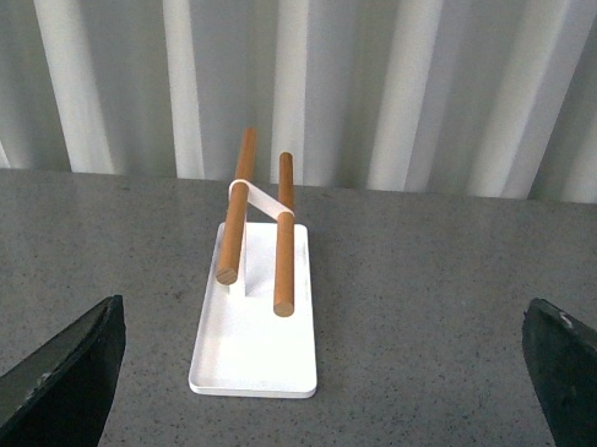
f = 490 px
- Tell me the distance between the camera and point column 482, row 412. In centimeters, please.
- The distance between the lens and point column 482, row 412 is 40.8 centimeters.
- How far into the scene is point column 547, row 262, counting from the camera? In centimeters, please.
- From the viewpoint of this photo, point column 547, row 262 is 59.9 centimeters away.
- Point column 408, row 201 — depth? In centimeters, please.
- As far as I can tell, point column 408, row 201 is 70.0 centimeters from the camera.
